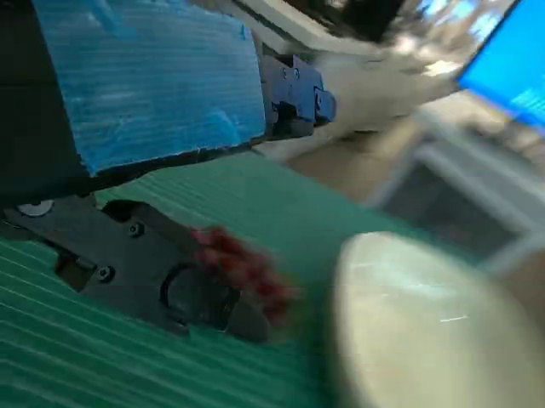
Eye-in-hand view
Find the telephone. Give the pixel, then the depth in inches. No telephone in this image
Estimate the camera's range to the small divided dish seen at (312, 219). No small divided dish in view
